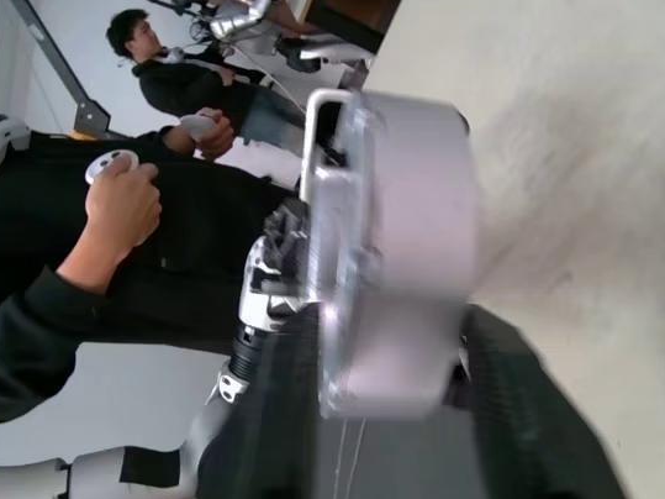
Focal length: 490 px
Let me know the depth of pixel (82, 476).
[A] 36.2 centimeters
[B] 73.4 centimeters
A
Pixel (346, 364): less than 20 centimeters from camera?
[A] No
[B] Yes
B
Tell me the distance from the viewpoint to pixel (22, 348).
[A] 58.9 centimeters
[B] 38.7 centimeters
A
What is the distance between the camera and pixel (325, 306)?
[A] 23.7 centimeters
[B] 10.0 centimeters
[C] 6.5 centimeters
[D] 15.4 centimeters
B
